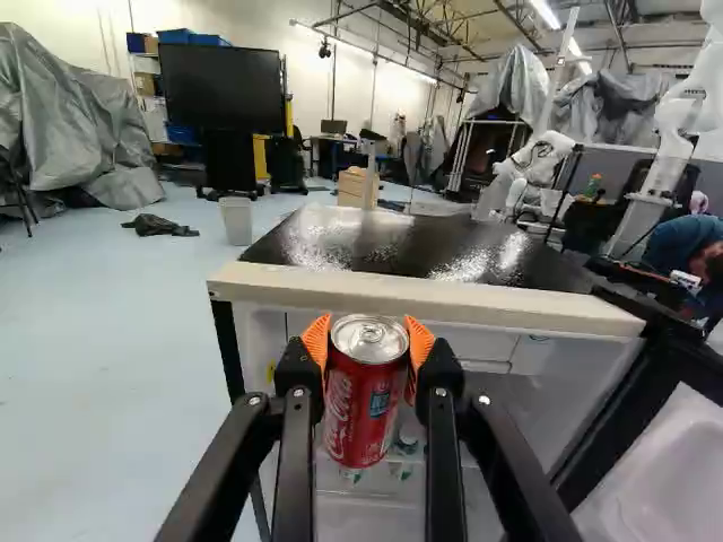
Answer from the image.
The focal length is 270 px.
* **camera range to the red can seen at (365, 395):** 14 cm
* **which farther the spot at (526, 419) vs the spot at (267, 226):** The spot at (267, 226)
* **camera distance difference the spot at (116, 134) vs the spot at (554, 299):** 275 cm
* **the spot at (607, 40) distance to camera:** 539 cm
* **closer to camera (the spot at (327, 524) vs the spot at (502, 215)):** The spot at (327, 524)
